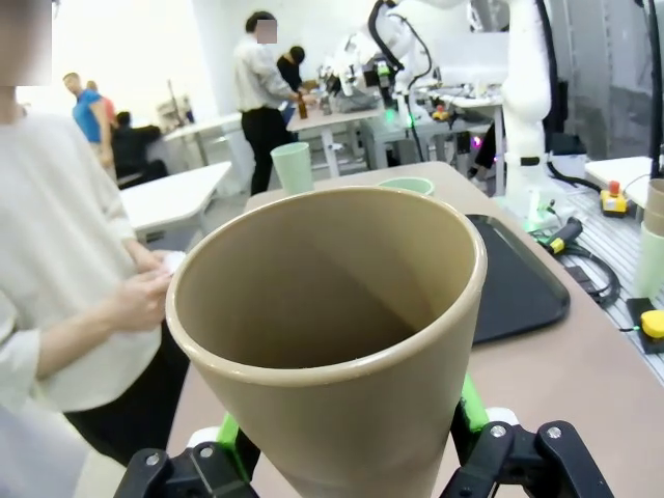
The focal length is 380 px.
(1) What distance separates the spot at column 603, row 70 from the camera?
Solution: Approximately 106 in
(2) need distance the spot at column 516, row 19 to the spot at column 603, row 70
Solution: Approximately 127 in
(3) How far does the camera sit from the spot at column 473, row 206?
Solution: Approximately 31 in
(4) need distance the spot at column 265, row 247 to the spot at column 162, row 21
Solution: Approximately 181 in
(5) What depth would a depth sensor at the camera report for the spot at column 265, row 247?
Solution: Approximately 5 in
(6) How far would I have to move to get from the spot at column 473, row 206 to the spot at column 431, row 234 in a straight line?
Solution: Approximately 29 in
